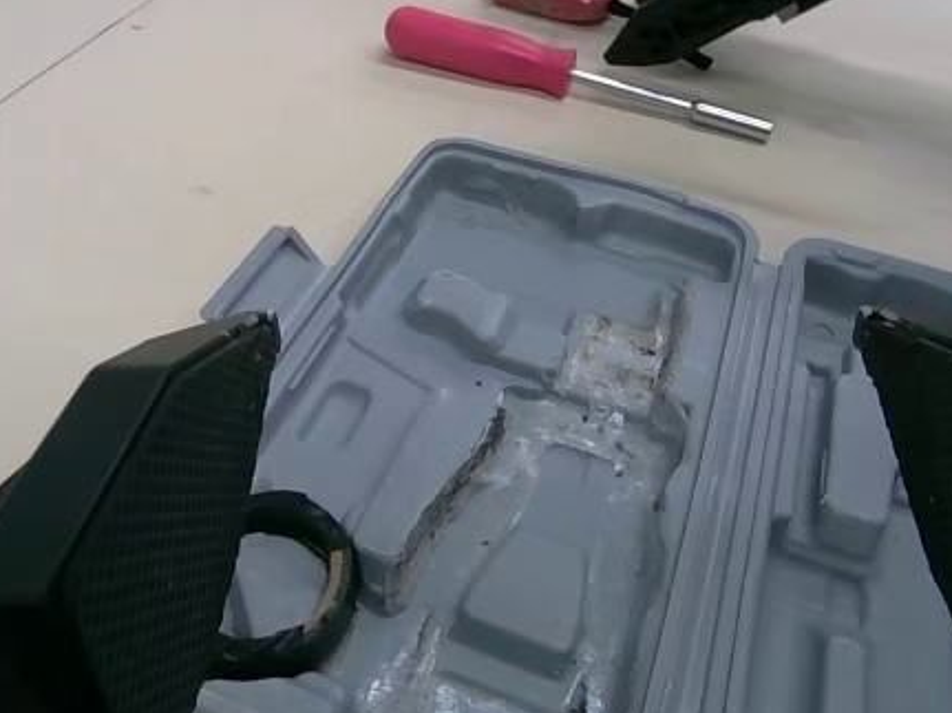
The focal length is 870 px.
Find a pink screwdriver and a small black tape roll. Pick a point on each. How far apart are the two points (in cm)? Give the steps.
Pink screwdriver: at (429, 38), depth ≈ 38.3 cm
Small black tape roll: at (277, 513), depth ≈ 20.7 cm
Offset in the image plane ≈ 16.1 cm
Depth offset = 38.3 − 20.7 = 17.6 cm
Total distance = √(offset in the image plane² + depth offset²) = √(16.1² + 17.6²) = 23.9 cm
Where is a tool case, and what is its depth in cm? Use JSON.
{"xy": [590, 431], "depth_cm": 24.1}
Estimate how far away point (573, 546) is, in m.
0.215
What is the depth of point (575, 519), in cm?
22.1
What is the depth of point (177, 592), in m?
0.073
